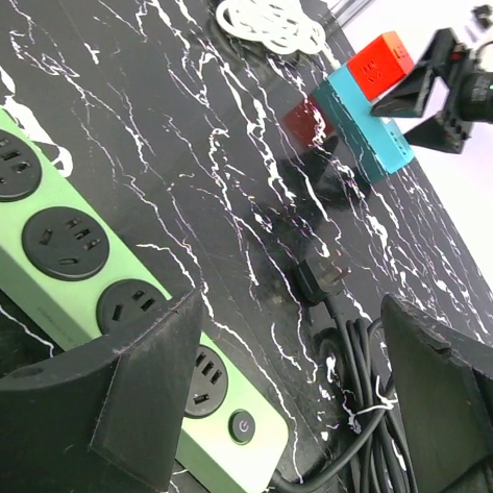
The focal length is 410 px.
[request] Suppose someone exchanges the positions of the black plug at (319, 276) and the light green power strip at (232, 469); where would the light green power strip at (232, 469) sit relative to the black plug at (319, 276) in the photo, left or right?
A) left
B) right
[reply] B
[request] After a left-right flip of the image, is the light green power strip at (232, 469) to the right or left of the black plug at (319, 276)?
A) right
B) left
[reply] A
